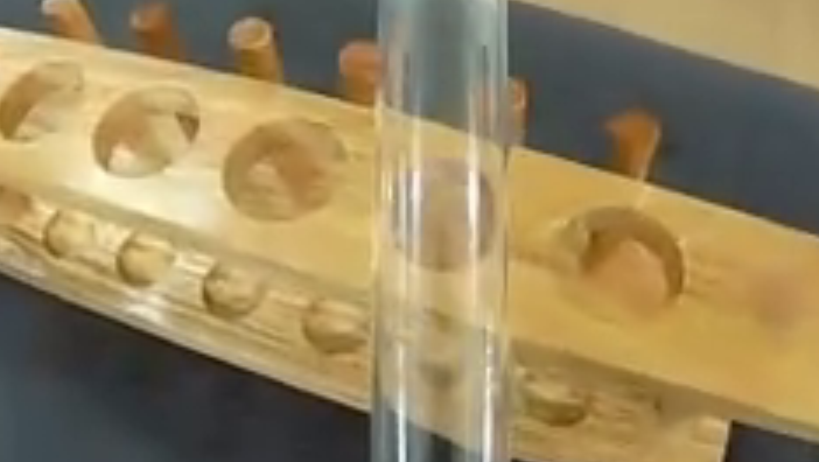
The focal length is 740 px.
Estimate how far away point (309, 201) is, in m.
0.125
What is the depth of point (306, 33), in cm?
24.9
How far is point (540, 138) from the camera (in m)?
0.232
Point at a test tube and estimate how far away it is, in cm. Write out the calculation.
Pixel: (442, 229)
Opposite edges: (371, 436), (504, 437)
Span in pixels = sqrt((504 - 371)**2 + (437 - 436)**2) = 133 px
Actual span ~ 1.9 cm
Depth = focal length * actual span / span in pixels = 740 * 1.9 / 133 = 10.6 cm
